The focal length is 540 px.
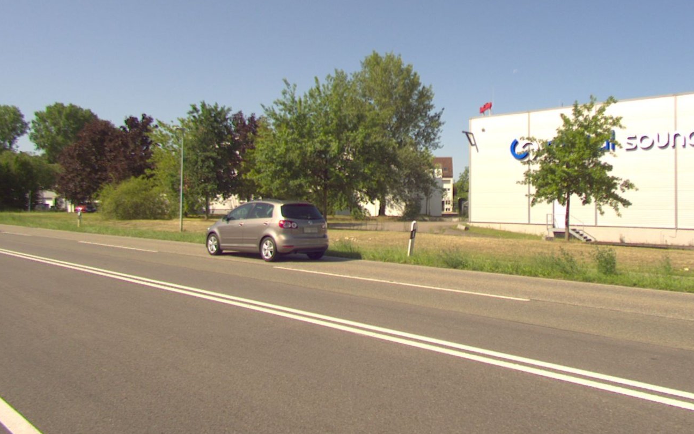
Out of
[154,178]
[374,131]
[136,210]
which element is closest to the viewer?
[374,131]

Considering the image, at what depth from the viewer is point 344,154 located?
1207 inches

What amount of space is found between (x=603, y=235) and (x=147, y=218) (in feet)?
106

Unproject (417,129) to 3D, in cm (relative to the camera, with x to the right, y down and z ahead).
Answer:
(722, -868, 5378)

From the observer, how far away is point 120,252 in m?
16.7

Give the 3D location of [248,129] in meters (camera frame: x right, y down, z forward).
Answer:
(-10.31, -9.05, 56.81)

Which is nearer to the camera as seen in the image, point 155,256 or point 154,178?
point 155,256

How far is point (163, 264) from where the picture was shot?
12891 millimetres

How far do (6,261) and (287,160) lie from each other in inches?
560

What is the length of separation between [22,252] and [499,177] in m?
33.0

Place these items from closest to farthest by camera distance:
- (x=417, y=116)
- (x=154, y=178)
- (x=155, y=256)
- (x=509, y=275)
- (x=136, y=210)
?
1. (x=509, y=275)
2. (x=155, y=256)
3. (x=136, y=210)
4. (x=154, y=178)
5. (x=417, y=116)

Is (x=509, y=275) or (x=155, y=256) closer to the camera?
(x=509, y=275)

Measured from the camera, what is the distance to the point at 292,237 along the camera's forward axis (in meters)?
13.0

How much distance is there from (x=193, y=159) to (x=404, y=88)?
25.2 meters

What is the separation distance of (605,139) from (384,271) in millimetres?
10841

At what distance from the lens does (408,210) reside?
5536 centimetres

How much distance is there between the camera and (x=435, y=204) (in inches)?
2890

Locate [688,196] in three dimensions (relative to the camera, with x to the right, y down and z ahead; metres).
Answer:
(21.12, -1.20, 31.67)

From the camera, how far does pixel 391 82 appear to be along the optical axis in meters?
54.6

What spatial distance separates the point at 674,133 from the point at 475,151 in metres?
14.6

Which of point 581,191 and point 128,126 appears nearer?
point 581,191

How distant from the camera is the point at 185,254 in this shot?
54.0 ft

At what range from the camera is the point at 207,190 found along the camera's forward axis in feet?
124
